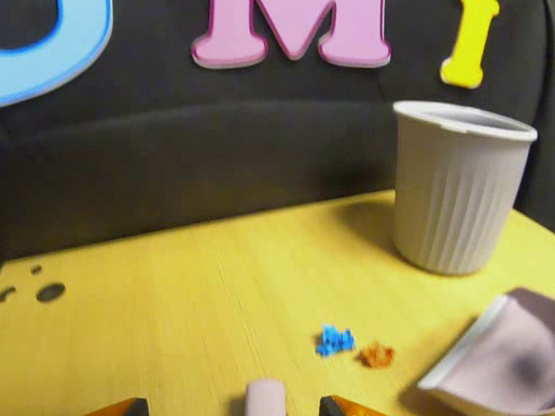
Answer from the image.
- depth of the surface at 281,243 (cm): 58.5
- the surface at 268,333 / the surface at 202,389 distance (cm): 11.7
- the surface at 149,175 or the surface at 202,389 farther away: surface at 149,175
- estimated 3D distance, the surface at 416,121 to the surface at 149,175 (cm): 39.1
